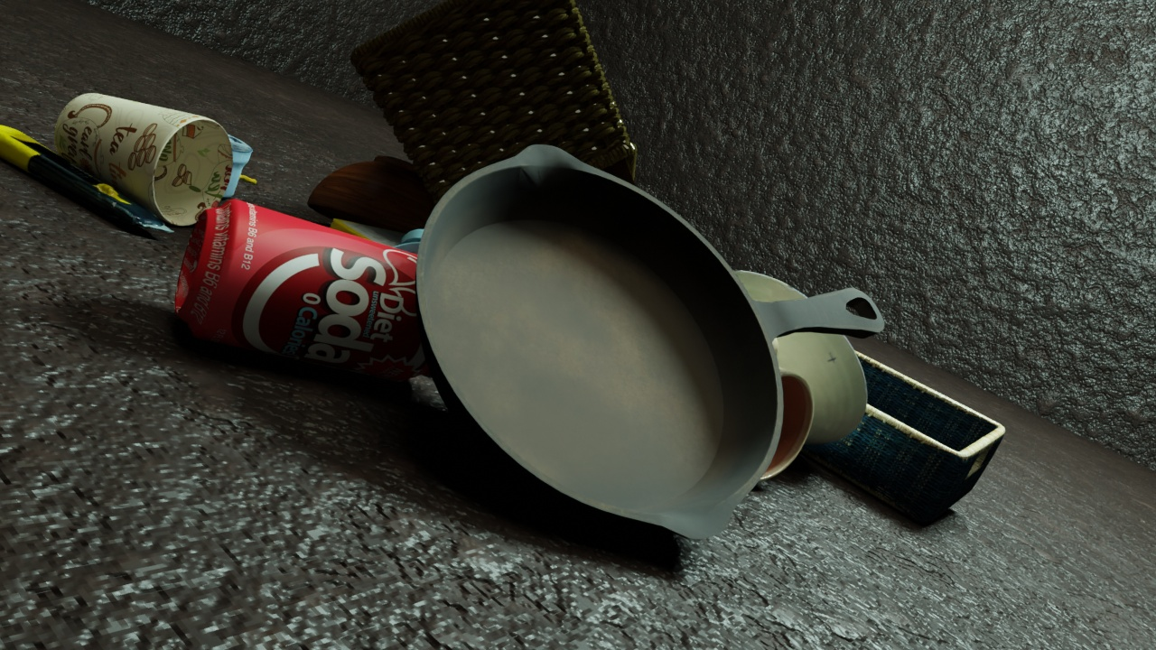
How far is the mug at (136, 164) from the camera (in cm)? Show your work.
Edge pixels: (71, 99), (223, 195)
Real span ≈ 13.6 cm
Span in the image = √((223 − 71)² + (195 − 99)²) = 180 px
Focal length ≈ 830 px
Distance = focal length × real span ÷ span in the image = 830 × 13.6 ÷ 180 = 62.7 cm
